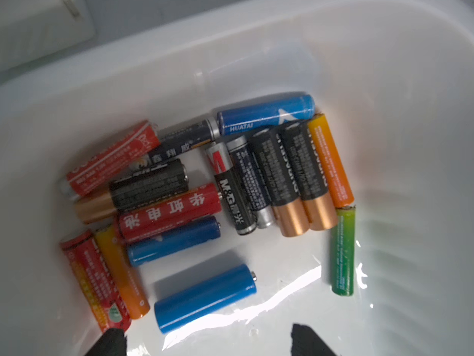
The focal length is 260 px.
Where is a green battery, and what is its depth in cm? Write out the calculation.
Location: (343, 231)
Edges: (341, 295), (343, 207)
Span in pixels = √((343 - 341)² + (295 - 207)²) = 88 px
True span ≈ 4.5 cm
Depth = focal length · true span / span in pixels = 260 · 4.5 / 88 = 13.3 cm
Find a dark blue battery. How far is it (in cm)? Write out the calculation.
Location: (199, 231)
Edges: (128, 256), (219, 224)
Span in pixels = √((219 - 128)² + (256 - 224)²) = 96 px
True span ≈ 4.3 cm
Depth = focal length · true span / span in pixels = 260 · 4.3 / 96 = 11.6 cm
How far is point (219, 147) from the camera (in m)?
0.12
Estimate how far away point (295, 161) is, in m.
0.11
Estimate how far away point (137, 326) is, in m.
0.12
